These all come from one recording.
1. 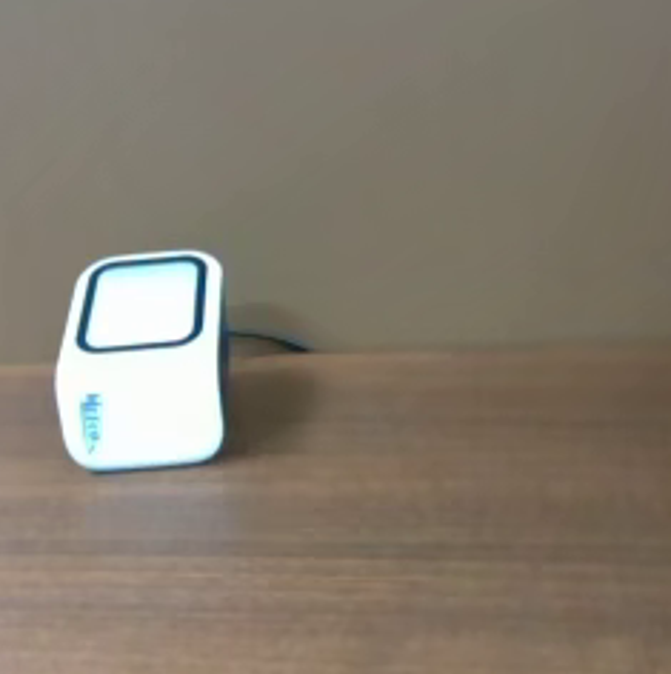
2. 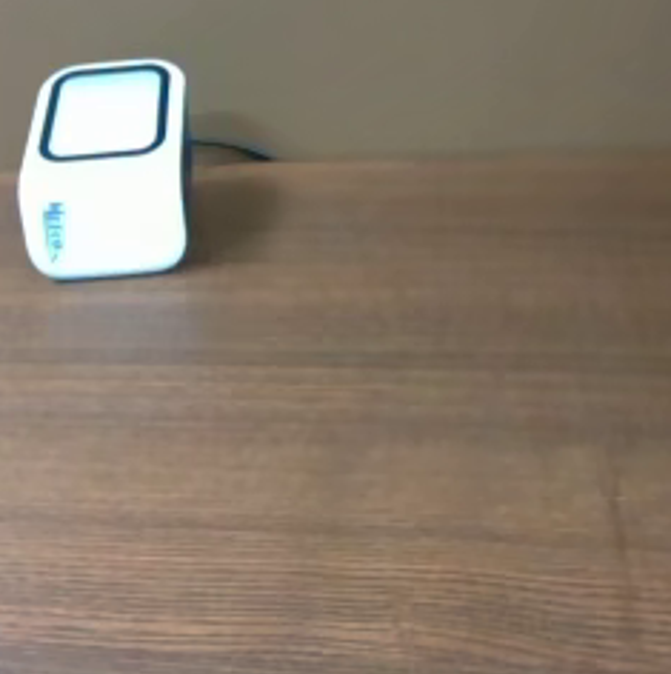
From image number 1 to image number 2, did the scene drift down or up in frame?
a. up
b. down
a. up
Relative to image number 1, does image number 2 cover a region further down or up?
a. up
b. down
b. down
